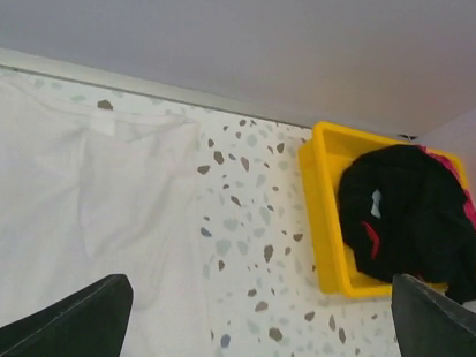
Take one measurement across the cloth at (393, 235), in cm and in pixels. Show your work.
Actual span ≈ 16.4 cm
Edges: (352, 248), (464, 213)
Apparent span = √((464 - 352)² + (248 - 213)²) = 117 px
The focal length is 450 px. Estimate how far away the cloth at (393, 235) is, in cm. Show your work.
Distance from the camera = focal length × actual span / apparent span = 450 × 16.4 / 117 = 63.1 cm
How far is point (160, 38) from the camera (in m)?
0.49
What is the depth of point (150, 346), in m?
0.45
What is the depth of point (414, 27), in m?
0.56
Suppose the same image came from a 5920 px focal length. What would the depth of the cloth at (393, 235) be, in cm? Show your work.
Distance from the camera = focal length × actual span / apparent span = 5920 × 16.4 / 117 = 829.8 cm
